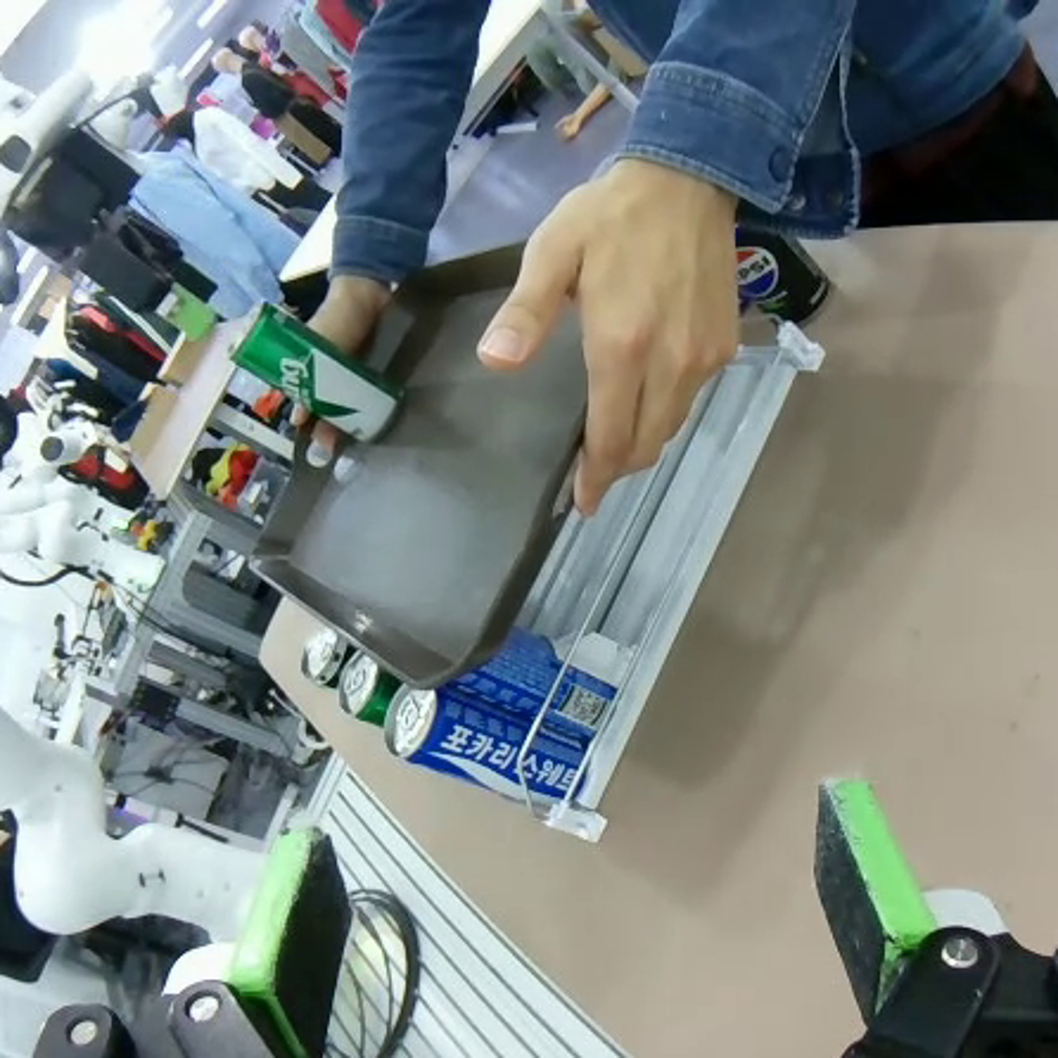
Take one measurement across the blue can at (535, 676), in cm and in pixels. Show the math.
Real span ≈ 4.9 cm
Edge pixels: (520, 714), (549, 641)
Apparent span = √((549 - 520)² + (714 - 641)²) = 79 px
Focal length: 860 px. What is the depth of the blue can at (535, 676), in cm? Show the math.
Depth = focal length × real span / apparent span = 860 × 4.9 / 79 = 53.3 cm
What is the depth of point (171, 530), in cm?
247.8
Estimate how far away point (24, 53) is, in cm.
320.3
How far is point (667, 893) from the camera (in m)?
0.499
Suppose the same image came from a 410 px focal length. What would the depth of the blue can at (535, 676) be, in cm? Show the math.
Depth = focal length × real span / apparent span = 410 × 4.9 / 79 = 25.4 cm
